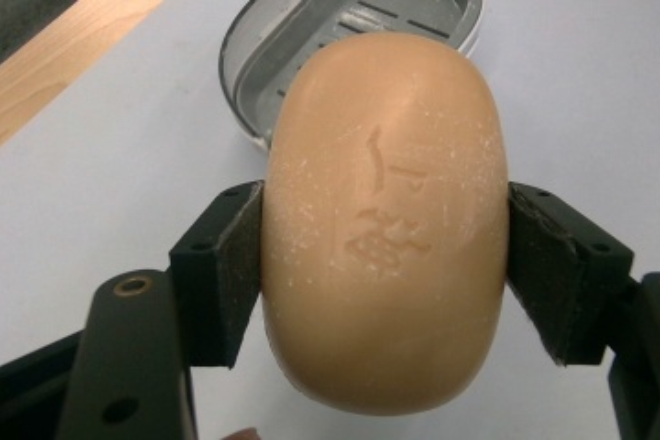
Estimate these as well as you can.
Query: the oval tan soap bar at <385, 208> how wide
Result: Looks like 2.2 inches.
